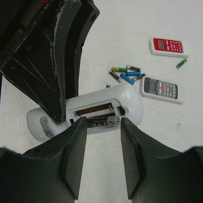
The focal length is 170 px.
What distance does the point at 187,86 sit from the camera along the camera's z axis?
48.6cm

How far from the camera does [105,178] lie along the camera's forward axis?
370mm

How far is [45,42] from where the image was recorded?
15.1cm

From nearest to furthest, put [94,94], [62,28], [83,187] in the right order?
[62,28] < [94,94] < [83,187]

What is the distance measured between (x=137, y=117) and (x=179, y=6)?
0.60 meters

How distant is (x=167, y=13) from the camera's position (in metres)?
0.56

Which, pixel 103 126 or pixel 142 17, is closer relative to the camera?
pixel 103 126

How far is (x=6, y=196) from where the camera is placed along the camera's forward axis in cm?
3.7

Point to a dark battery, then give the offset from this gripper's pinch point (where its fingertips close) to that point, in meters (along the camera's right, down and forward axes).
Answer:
(98, 123), offset (-0.004, 0.004, 0.020)

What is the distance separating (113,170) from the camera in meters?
0.38

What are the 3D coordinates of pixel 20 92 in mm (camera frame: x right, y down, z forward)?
(-186, -21, 385)

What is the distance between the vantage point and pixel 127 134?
0.10 meters

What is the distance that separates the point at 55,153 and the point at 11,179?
0.03 m

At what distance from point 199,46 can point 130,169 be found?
59.2cm

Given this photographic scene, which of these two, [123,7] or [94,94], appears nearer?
[94,94]

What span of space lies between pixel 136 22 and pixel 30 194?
0.56 m

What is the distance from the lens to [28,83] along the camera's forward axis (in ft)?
0.57

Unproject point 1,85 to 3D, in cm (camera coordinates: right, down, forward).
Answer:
(-22.7, -3.5, 38.1)
